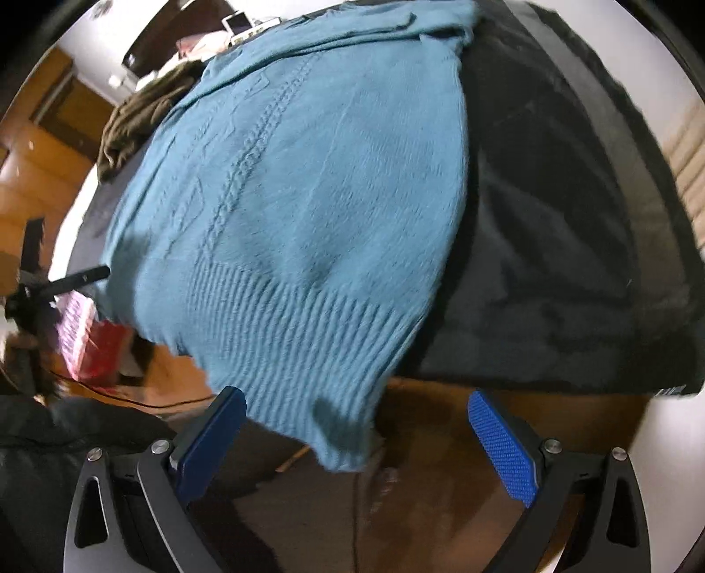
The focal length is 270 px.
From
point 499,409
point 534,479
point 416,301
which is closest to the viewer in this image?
point 534,479

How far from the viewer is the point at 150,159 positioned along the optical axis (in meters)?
0.146

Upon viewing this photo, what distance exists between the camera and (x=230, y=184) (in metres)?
0.141

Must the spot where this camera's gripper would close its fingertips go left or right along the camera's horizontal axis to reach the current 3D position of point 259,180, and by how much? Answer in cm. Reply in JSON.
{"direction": "left", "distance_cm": 5.7}

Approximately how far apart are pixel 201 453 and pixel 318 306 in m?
0.080

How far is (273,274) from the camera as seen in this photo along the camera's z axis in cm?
13.0

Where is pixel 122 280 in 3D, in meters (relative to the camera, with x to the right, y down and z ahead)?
(-0.178, -0.020, 0.152)

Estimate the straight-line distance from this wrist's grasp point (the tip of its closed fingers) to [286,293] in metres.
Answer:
0.054

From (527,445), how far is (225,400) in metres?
0.110

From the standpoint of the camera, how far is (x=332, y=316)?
0.122m

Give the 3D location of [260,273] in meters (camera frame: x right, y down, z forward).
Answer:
(-0.047, -0.016, 0.131)

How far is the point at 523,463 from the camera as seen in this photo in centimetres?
5.7

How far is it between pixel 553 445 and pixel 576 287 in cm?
9.6

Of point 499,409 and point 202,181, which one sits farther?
point 202,181

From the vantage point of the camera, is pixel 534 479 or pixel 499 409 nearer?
pixel 534 479

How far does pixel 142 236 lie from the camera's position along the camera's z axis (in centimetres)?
15.2

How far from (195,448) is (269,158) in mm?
155

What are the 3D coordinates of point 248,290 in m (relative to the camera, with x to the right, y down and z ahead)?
(-0.053, -0.008, 0.130)

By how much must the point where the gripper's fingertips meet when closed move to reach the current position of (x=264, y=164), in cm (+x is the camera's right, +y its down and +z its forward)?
(-5.5, -12.2, 1.3)

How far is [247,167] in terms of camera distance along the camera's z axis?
5.61 inches

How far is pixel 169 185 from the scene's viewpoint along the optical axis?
0.489 feet

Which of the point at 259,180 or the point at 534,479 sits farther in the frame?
the point at 259,180

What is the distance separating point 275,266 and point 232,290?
27 millimetres

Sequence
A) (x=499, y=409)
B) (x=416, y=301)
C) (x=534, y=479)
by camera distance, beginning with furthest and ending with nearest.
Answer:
1. (x=416, y=301)
2. (x=499, y=409)
3. (x=534, y=479)

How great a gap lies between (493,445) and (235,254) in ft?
0.492

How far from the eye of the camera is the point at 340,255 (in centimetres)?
12.6
